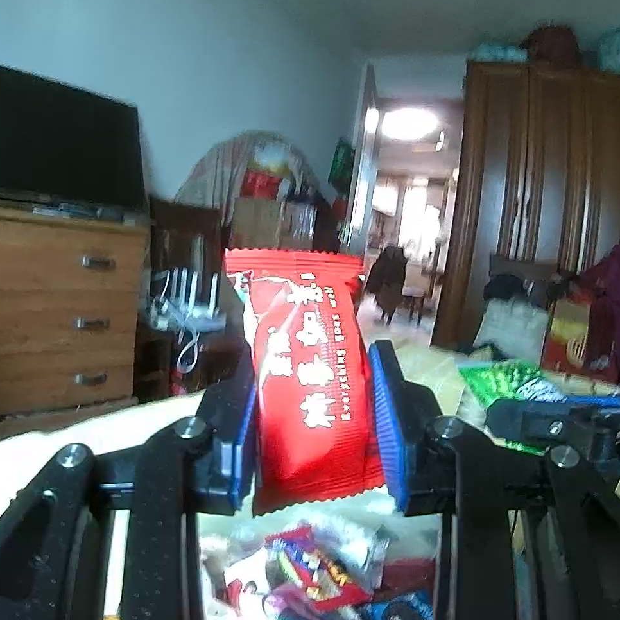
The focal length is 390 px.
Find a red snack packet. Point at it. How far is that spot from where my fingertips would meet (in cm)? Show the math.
Where the fingertips would meet: pixel (313, 359), depth ~ 13.1 cm
Red snack packet: pixel (318, 436), depth ~ 8.7 cm
Forward = object depth - fingertip depth = 8.7 - 13.1 = -4.4 cm
Right of the fingertips ~ 0.1 cm
Down from the fingertips ~ 0.8 cm
Distance = sqrt(forward**2 + right**2 + down**2) = sqrt((-4.4)**2 + 0.1**2 + 0.8**2) = 4.5 cm
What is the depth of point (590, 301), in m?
1.464
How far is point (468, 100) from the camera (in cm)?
220.6
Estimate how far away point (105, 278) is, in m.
1.050
